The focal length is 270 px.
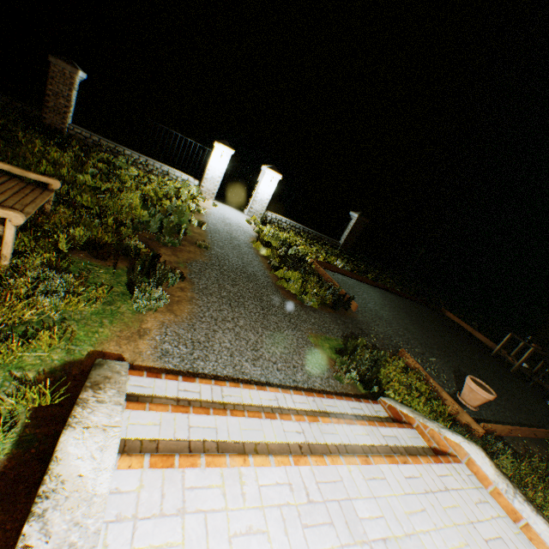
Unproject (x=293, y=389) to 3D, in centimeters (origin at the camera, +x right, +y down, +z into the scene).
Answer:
(25, 147, 353)

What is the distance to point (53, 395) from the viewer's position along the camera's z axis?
2.18 meters

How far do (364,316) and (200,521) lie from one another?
6549 mm

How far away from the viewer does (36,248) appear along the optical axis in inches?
136

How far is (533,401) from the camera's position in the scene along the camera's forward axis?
23.4ft

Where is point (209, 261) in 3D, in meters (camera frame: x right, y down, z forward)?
(-1.41, -0.29, 5.98)

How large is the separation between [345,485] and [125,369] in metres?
1.89

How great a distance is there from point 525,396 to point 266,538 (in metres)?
8.98

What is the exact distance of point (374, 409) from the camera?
11.8 feet

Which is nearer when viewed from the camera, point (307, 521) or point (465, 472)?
point (307, 521)

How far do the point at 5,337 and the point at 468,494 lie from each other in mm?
4238

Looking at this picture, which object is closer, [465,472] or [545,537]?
[545,537]

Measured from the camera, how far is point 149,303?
356 centimetres

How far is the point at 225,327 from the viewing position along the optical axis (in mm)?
4000

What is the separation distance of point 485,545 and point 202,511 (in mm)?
2163

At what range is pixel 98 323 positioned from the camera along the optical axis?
3.03 m

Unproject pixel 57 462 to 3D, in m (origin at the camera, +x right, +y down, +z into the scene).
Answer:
(-0.95, 0.83, 1.21)

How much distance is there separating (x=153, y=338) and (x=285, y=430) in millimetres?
1810

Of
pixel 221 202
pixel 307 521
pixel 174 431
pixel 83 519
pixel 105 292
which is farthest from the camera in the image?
pixel 221 202

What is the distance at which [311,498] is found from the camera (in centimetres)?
175

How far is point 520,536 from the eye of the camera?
2.26 m

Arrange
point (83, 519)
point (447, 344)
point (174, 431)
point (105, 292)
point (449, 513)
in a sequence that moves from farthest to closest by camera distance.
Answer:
point (447, 344) → point (105, 292) → point (449, 513) → point (174, 431) → point (83, 519)

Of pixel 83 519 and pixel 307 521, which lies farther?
pixel 307 521
